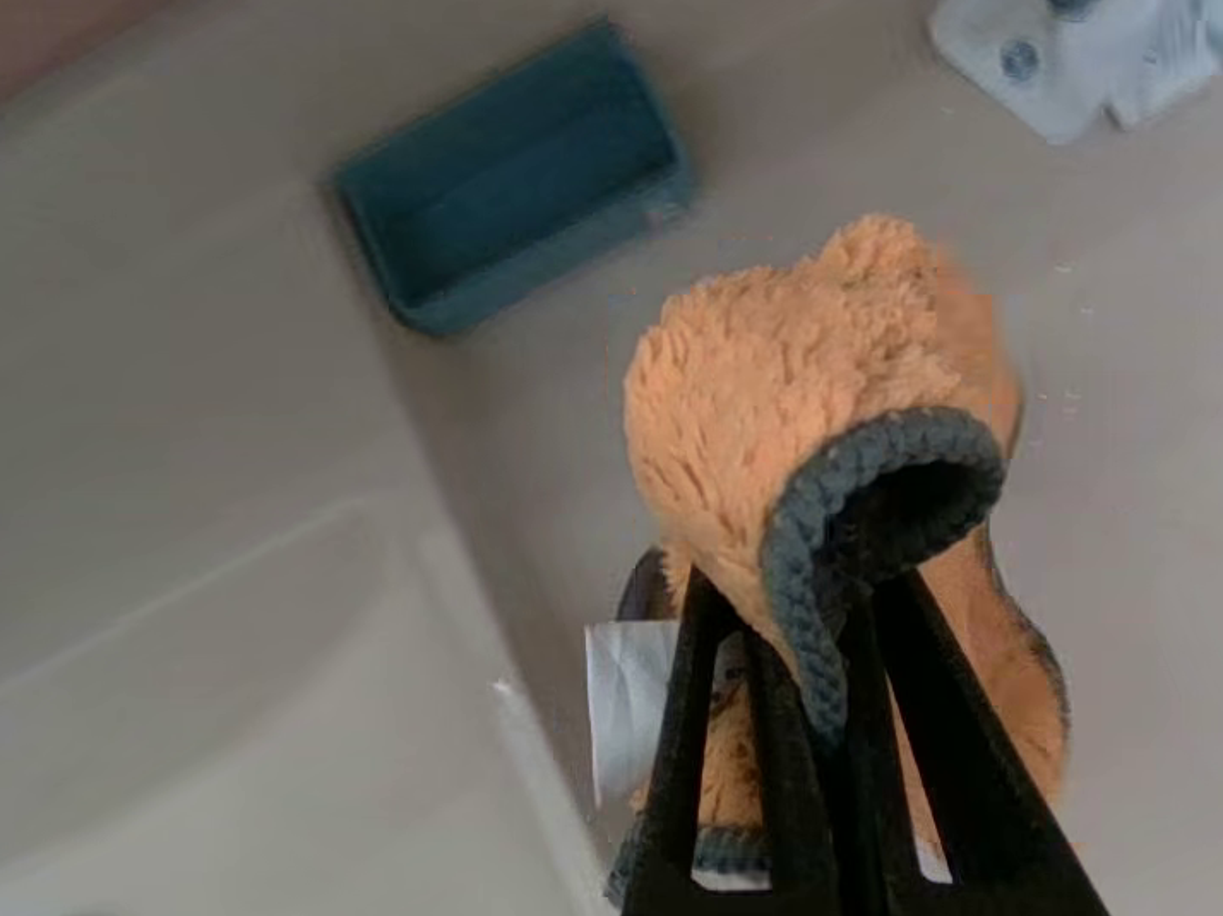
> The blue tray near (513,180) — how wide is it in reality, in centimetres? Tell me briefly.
For the blue tray near (513,180), the width is 6.9 centimetres.
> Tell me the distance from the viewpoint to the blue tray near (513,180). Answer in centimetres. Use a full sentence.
Measured from the camera, the blue tray near (513,180) is 40.6 centimetres away.
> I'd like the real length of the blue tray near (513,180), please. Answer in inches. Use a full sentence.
At full length, the blue tray near (513,180) measures close to 4.9 inches.
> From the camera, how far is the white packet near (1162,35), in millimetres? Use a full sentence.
The distance between the lens and the white packet near (1162,35) is 375 millimetres.
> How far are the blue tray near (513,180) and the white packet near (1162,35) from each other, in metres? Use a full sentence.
The real-world distance between the blue tray near (513,180) and the white packet near (1162,35) is approximately 0.237 metres.
